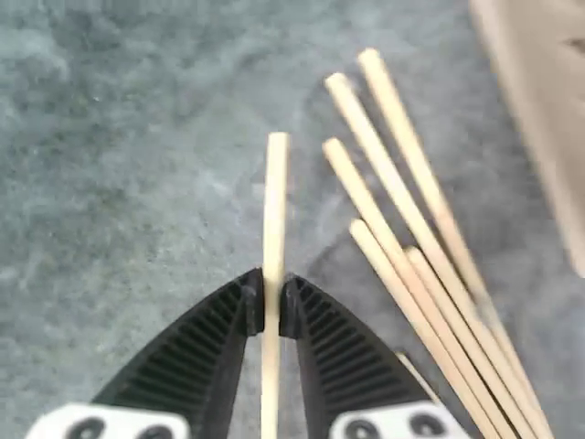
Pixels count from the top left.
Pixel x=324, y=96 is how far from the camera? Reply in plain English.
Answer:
I'd estimate 14.6 cm.
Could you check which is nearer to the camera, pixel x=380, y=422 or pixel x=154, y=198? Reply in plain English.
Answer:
That would be pixel x=380, y=422.
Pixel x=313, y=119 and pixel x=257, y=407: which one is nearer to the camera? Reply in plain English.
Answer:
Closer: pixel x=313, y=119
